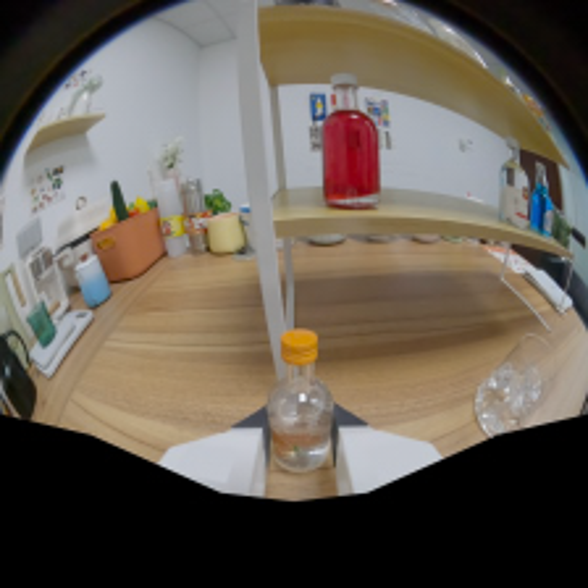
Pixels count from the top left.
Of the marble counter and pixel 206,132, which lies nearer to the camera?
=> no marble counter visible
Give the pixel coordinates of the orange-capped bottle.
=> 300,413
Could you tell me how far apart the red-filled bottle at 350,158 and pixel 156,347 really are?
=> 30.7 centimetres
